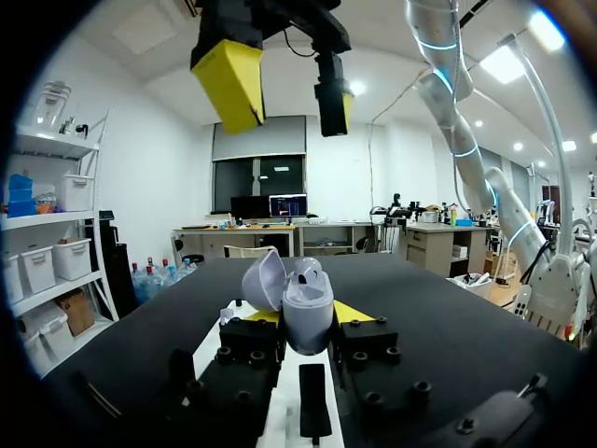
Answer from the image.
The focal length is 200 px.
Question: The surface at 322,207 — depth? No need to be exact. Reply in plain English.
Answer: I'd estimate 2.9 metres.

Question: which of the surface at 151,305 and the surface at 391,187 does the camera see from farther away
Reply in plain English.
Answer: The farther one is the surface at 391,187.

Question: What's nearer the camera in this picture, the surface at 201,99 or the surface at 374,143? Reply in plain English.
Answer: Going with the surface at 201,99.

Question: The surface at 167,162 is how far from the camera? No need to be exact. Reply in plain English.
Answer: The camera is 2.0 metres from the surface at 167,162.

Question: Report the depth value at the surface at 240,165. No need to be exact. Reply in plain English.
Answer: It's 2.9 metres away.

